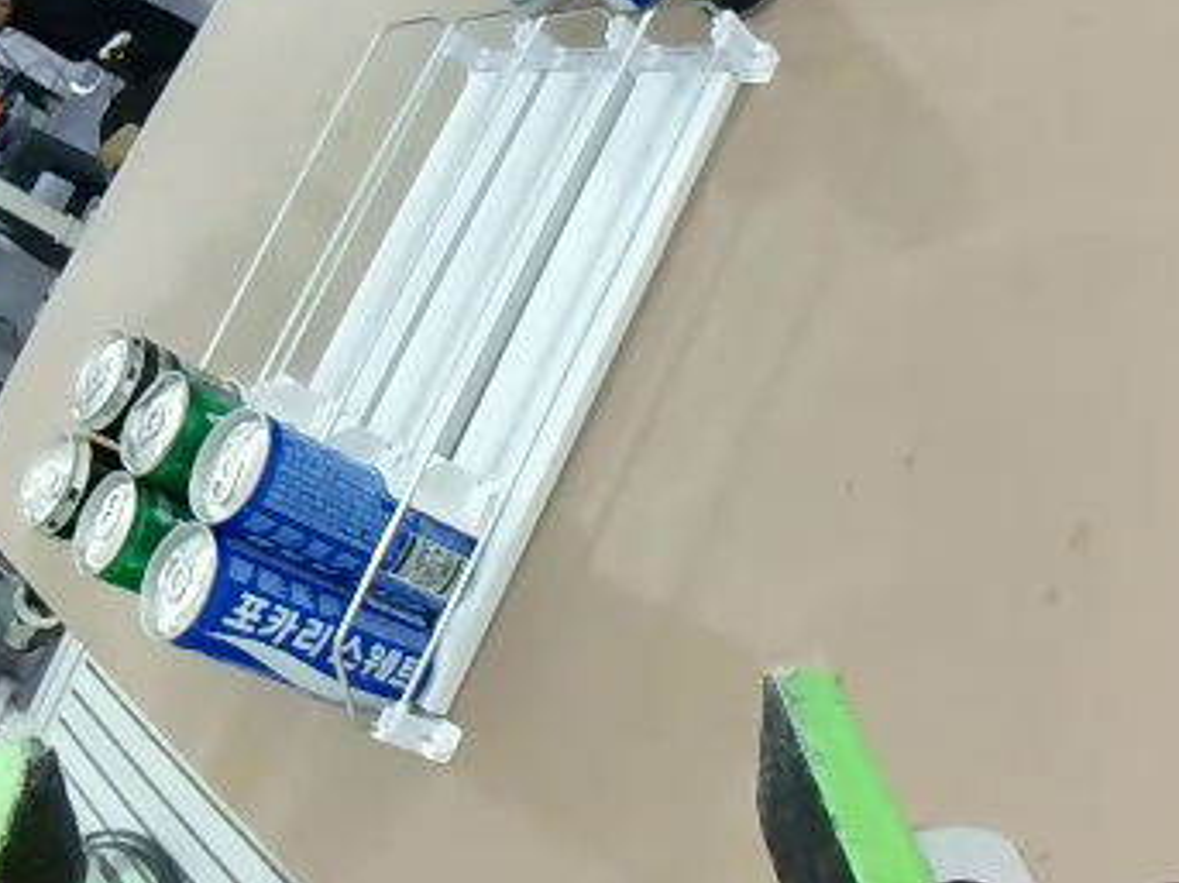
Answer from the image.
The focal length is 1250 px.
Toward which side of the frame must the green can at <128, 520> be moved to get to the blue Pocari Sweat can at <311, 503>? Say left or right.
Answer:
right
Is the width of the blue Pocari Sweat can at <311, 503> smaller than 26 millimetres? Reply YES or NO.
Answer:
NO
